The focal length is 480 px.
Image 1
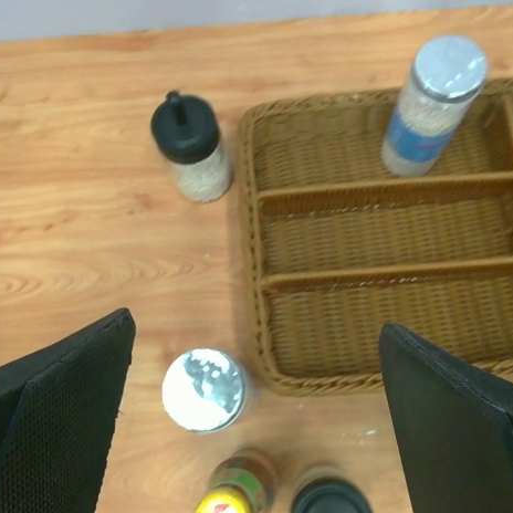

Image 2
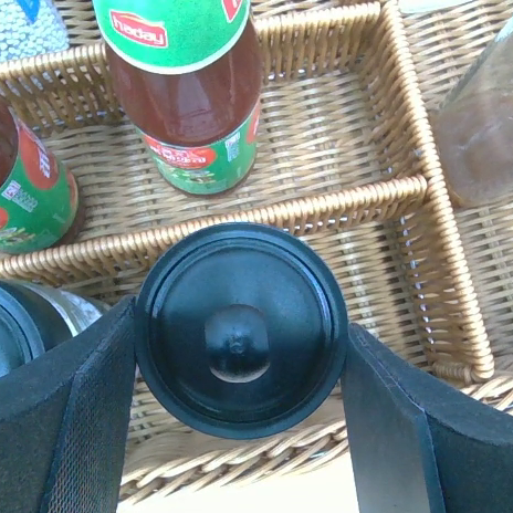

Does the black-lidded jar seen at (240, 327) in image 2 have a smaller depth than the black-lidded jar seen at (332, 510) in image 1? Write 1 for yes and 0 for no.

1

